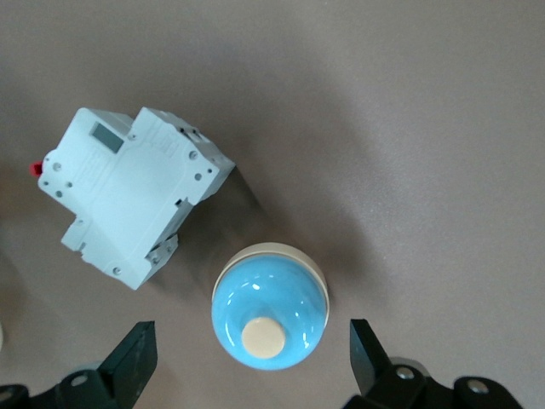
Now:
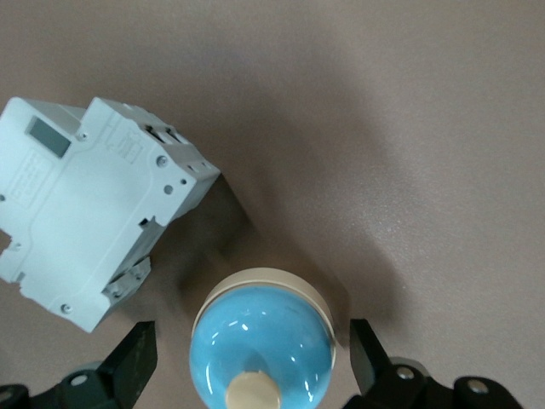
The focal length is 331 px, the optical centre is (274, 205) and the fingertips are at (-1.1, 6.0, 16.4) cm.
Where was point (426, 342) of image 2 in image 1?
[403, 303]
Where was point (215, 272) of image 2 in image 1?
[230, 246]
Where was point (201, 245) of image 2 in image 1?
[219, 225]
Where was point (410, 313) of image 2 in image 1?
[390, 279]
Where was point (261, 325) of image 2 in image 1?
[269, 285]
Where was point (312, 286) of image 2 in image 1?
[309, 257]
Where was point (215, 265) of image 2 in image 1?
[231, 241]
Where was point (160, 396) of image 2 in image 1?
[184, 350]
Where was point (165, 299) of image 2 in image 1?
[190, 269]
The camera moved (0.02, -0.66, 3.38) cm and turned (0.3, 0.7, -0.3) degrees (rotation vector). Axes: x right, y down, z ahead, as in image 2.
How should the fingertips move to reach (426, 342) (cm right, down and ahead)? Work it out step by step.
Same point in image 1: (403, 303)
Lens distortion: small
Without the rotation = (403, 303) rotated by (-0.3, -0.7, 0.3) degrees = (398, 305)
Parallax in y = 305 - 342 = -37 px
Pixels from centre = 305 - 205 = 100 px
Depth = (focal length × move down - pixels from centre × move ahead) / parallax = (331 × (-0.66) - 100 × 3.38) / (-37) = (-218.46 - 338) / (-37) = -556.46 / (-37) = 15.0 cm
Right of the camera = (x - centre x) × depth / focal length = (426 - 274) × 15.0 / 331 = 6.9 cm
Down from the camera = (y - centre y) × depth / focal length = (342 - 205) × 15.0 / 331 = 6.2 cm
From the fingertips = (right, down, depth) - fingertips = (6.9, 6.2, 15.0) - (-1.1, 6.0, 16.4) = (8.0, 0.2, -1.4) cm
Between the fingers? no
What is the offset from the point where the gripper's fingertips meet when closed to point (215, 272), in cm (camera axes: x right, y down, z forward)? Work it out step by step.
Same point in image 1: (230, 246)
Lens distortion: small
Without the rotation = (230, 246) rotated by (-0.3, -0.7, 0.3) degrees = (226, 248)
Parallax in y = 248 - 272 = -24 px
Pixels from centre = 248 - 205 = 43 px
Depth = (focal length × move down - pixels from centre × move ahead) / parallax = (331 × (-0.66) - 43 × 3.38) / (-24) = (-218.46 - 145.34) / (-24) = -363.8 / (-24) = 15.2 cm
Right of the camera = (x - centre x) × depth / focal length = (215 - 274) × 15.2 / 331 = -2.7 cm
Down from the camera = (y - centre y) × depth / focal length = (272 - 205) × 15.2 / 331 = 3.1 cm
From the fingertips = (right, down, depth) - fingertips = (-2.7, 3.1, 15.2) - (-1.1, 6.0, 16.4) = (-1.6, -2.9, -1.2) cm
Between the fingers? no
